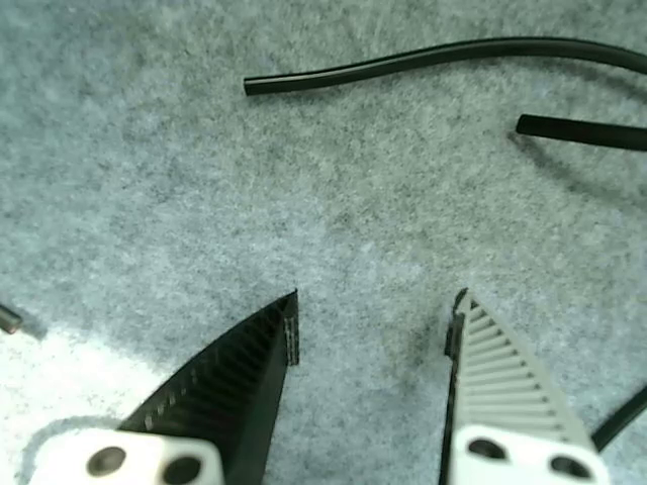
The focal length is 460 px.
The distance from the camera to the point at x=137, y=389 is 13.1 cm.
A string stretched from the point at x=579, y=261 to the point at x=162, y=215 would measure 12.1 cm.
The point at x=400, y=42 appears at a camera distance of 11.8 cm.
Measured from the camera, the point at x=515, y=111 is 12.5 cm away.
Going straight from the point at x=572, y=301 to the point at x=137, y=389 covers 13.2 cm.
